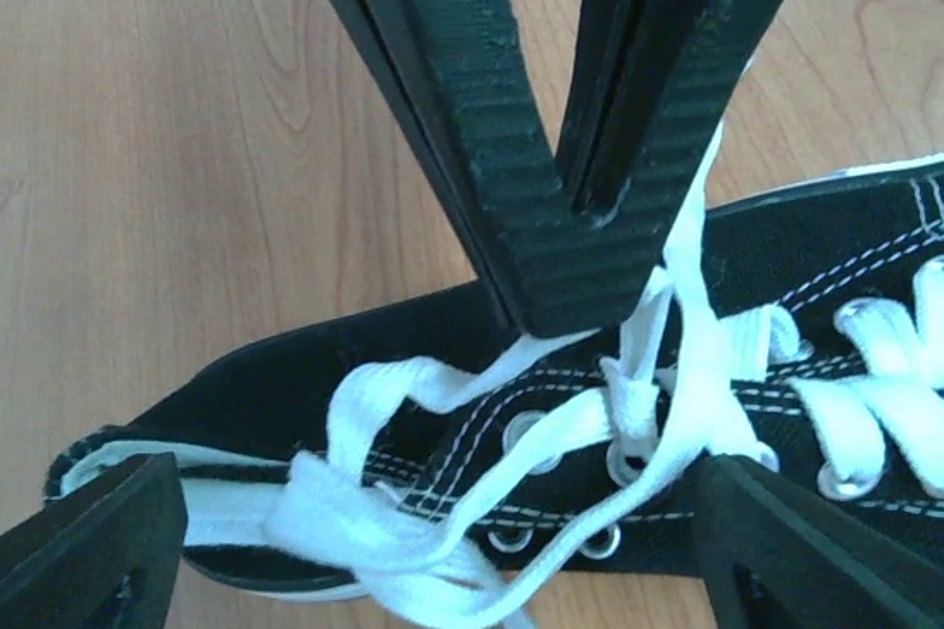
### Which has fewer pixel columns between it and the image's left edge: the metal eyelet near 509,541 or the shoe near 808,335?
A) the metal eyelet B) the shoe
A

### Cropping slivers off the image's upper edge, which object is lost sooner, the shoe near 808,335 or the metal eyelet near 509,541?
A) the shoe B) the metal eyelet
A

